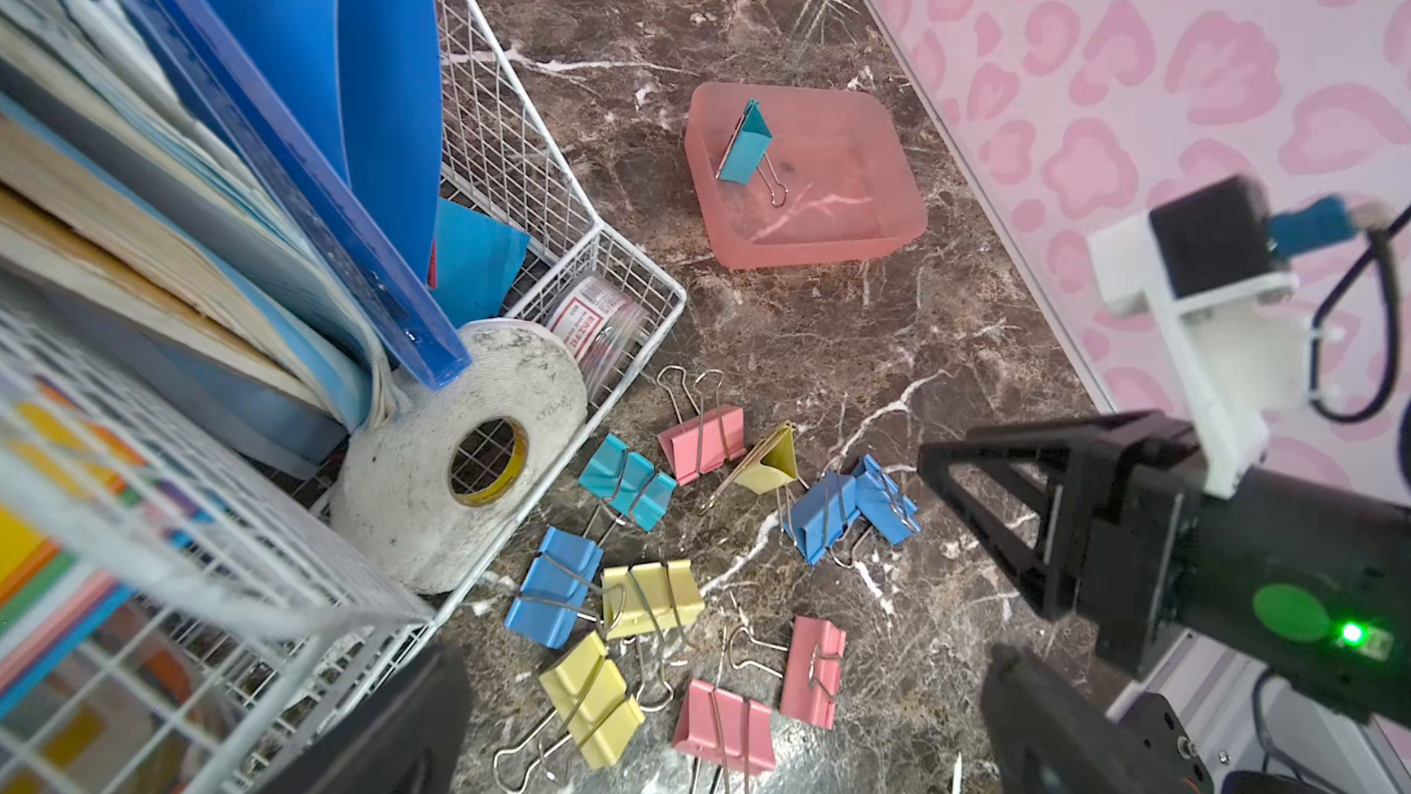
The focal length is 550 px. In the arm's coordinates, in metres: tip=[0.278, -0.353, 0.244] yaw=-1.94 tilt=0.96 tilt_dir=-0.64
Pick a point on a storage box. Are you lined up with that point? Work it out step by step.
Storage box: at (841, 231)
Spot straight below the gripper: (577, 651)
Gap right in the image ≈ 0.183 m
Gap up in the image ≈ 0.293 m
Image right, in the arm's axes = (cos(yaw), sin(yaw)) = (cos(-1.94), sin(-1.94)) = (-0.361, -0.933)
Image up, in the arm's axes = (-sin(yaw), cos(yaw)) = (0.933, -0.361)
Move = gap right × image right + gap up × image up = 0.183 × (-0.361, -0.933) + 0.293 × (0.933, -0.361) = (0.207, -0.277) m
New position = tip + move = (0.278, -0.353) + (0.207, -0.277) = (0.485, -0.630) m
Length of the move = √(0.207² + (-0.277)²) = 0.346 m
Lined up (within 0.02 m)? 0.346 ≥ 0.02, so no
